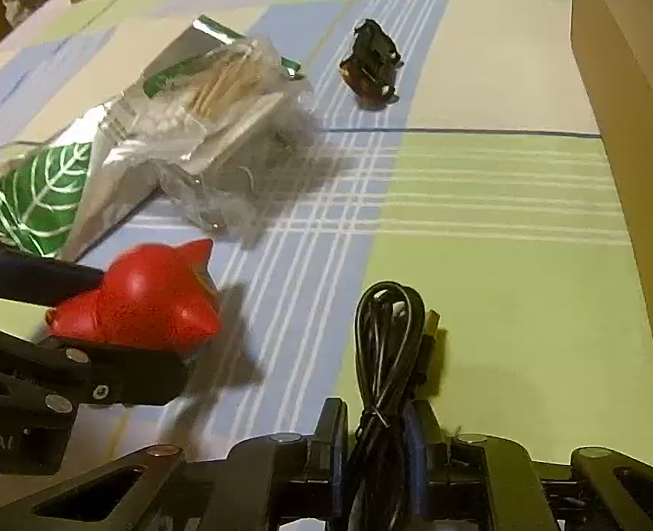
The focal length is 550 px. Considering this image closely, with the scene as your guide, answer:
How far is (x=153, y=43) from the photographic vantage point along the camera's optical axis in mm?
425

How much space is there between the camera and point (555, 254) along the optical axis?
214 mm

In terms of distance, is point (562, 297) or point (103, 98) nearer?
point (562, 297)

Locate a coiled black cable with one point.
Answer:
(387, 361)

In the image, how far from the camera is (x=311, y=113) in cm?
30.9

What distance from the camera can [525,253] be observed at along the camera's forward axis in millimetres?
217

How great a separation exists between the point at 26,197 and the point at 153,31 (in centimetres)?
24.6

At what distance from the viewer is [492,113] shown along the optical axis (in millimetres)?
284

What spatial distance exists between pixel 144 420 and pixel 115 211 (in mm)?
118

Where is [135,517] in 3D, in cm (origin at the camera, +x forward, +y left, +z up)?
(6.8, 2.6, -3.4)

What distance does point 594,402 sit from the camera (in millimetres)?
169

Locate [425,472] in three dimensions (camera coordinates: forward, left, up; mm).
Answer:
(93, -17, -36)

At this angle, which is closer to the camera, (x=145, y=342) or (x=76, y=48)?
(x=145, y=342)

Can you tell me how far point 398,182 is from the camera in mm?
260

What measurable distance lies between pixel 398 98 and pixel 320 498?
25.7 centimetres

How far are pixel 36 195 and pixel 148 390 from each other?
15.0cm

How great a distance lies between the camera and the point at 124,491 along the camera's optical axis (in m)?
0.081

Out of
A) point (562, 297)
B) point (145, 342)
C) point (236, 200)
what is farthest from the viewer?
point (236, 200)
